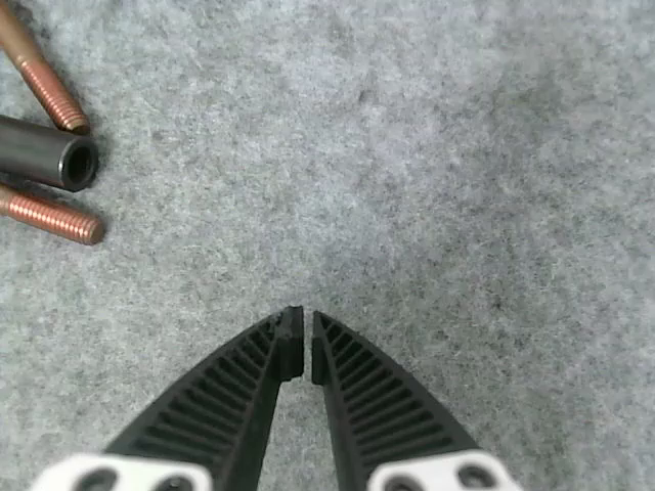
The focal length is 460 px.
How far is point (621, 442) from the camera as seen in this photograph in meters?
0.137

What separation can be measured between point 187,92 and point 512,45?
112 millimetres

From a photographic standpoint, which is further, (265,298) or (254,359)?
(265,298)

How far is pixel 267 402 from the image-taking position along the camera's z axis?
0.105 metres

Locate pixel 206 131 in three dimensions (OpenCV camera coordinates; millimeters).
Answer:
(-44, -38, 155)

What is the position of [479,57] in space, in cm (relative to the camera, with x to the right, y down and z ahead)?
(4.9, -6.4, 15.8)

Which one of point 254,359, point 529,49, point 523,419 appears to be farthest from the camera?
point 529,49

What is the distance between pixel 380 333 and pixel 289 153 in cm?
6.6

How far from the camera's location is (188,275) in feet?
0.480

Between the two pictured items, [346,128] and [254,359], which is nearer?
[254,359]

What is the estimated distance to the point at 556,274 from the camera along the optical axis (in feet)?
0.478

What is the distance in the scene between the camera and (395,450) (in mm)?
83

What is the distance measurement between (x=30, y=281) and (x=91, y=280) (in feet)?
0.064

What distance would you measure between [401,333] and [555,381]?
4.8 cm

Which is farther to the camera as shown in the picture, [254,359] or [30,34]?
[30,34]

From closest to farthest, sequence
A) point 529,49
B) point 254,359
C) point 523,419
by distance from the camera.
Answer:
point 254,359, point 523,419, point 529,49

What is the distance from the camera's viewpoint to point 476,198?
15.0 centimetres

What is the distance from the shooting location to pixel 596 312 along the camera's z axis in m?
0.143

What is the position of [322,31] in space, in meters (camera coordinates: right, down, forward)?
(-0.005, -0.075, 0.161)

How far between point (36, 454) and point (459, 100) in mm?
173

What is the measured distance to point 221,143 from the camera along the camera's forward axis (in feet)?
0.505

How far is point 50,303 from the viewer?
0.145 m

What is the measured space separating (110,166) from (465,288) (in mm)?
122
